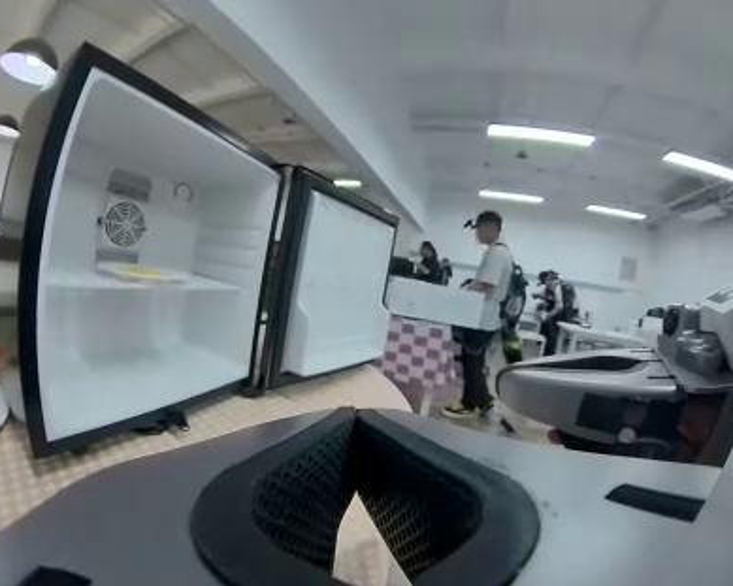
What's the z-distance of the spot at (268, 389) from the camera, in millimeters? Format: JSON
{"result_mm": 555}
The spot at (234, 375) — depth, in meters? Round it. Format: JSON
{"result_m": 0.52}
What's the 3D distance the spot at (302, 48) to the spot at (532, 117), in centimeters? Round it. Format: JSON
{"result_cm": 326}
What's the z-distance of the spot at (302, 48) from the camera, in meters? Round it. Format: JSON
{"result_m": 1.43}
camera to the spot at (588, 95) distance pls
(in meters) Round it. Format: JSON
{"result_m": 2.40}
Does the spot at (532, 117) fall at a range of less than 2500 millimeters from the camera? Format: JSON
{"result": false}
